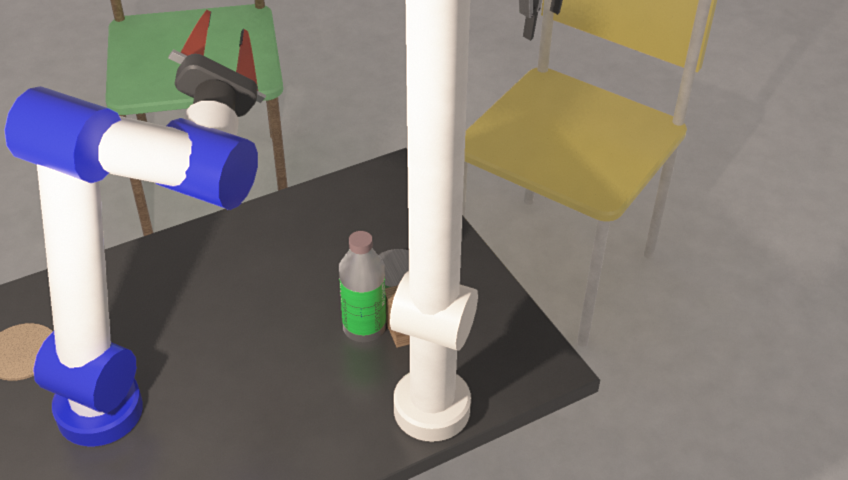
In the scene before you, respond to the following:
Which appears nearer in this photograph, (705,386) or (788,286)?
(705,386)

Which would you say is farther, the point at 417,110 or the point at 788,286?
the point at 788,286

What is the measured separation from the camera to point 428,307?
3.958ft

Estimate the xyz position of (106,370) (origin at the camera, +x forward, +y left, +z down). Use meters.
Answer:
(1.280, 0.382, 0.157)

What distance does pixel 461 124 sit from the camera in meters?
1.031

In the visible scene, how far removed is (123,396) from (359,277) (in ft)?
1.089

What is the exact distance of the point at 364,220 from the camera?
1.649 m

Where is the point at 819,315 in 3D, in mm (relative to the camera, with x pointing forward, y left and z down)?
(2763, -1027, 196)

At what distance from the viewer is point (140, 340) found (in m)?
1.471

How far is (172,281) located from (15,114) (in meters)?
0.481

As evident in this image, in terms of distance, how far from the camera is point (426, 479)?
2397 millimetres

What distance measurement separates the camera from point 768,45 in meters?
3.647

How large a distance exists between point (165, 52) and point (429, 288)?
5.979ft

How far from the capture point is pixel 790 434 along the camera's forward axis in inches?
98.21

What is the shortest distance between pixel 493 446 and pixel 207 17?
4.653ft

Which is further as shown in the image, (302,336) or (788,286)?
(788,286)

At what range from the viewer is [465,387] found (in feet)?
4.510
